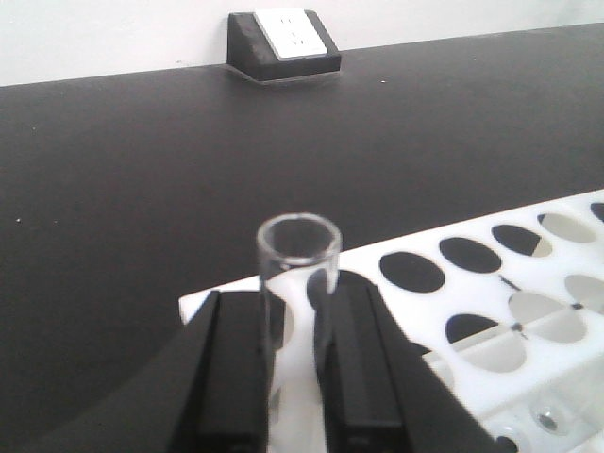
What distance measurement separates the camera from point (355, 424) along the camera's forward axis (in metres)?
0.072

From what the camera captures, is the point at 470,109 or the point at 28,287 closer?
the point at 28,287

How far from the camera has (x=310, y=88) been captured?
0.620m

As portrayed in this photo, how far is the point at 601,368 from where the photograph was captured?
158mm

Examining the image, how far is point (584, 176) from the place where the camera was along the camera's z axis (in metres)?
0.458

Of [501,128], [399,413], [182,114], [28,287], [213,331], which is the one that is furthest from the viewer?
[501,128]

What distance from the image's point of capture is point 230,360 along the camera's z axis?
9.0cm

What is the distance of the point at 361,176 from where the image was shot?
16.63 inches

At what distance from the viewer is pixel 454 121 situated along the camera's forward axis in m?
0.559

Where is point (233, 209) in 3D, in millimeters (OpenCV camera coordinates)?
(-45, 3, 356)

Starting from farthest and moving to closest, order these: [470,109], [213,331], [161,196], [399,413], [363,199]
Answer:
1. [470,109]
2. [363,199]
3. [161,196]
4. [213,331]
5. [399,413]

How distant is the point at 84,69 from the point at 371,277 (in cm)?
52.3

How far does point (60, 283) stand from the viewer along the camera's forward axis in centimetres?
27.4

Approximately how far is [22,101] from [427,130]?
44.0 centimetres

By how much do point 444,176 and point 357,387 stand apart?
15.08 inches

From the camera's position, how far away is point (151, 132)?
459 mm

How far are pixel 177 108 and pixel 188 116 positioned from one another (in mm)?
27

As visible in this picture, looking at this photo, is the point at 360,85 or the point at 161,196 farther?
the point at 360,85

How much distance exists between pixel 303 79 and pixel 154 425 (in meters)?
0.617

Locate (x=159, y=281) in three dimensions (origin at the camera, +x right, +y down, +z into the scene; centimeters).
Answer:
(-8.0, 4.6, 28.3)

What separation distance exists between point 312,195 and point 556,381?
25.9 cm

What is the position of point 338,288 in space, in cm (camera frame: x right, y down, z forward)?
(1.1, 1.9, 10.5)

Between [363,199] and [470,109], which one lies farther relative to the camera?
[470,109]
